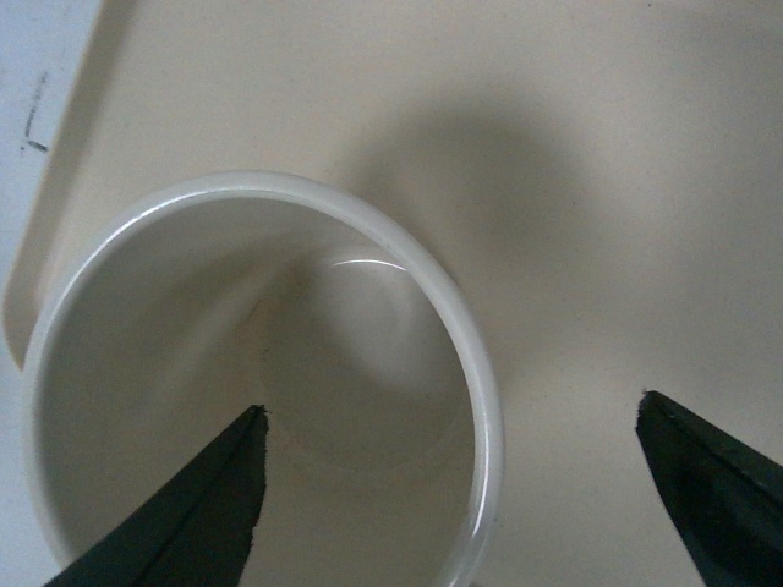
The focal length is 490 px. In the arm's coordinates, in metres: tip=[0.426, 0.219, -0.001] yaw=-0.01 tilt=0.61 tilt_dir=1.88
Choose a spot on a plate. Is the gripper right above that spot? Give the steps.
Plate: at (587, 184)
Spot straight below the gripper: (454, 377)
Gap right in the picture ~ 0.043 m
Gap up in the picture ~ 0.065 m
Picture right, in the arm's axes = (cos(yaw), sin(yaw)) = (cos(-0.01), sin(-0.01)) = (1.000, -0.010)
Picture up, in the arm's axes = (-sin(yaw), cos(yaw)) = (0.010, 1.000)
Move = gap right * picture right + gap up * picture up = 0.043 * (1.000, -0.010) + 0.065 * (0.010, 1.000) = (0.044, 0.065) m
New position = tip + move = (0.426, 0.219) + (0.044, 0.065) = (0.470, 0.284) m
Distance to move = sqrt(0.044**2 + 0.065**2) = 0.078 m
Lined up (within 0.02 m)? 0.078 >= 0.02, so no
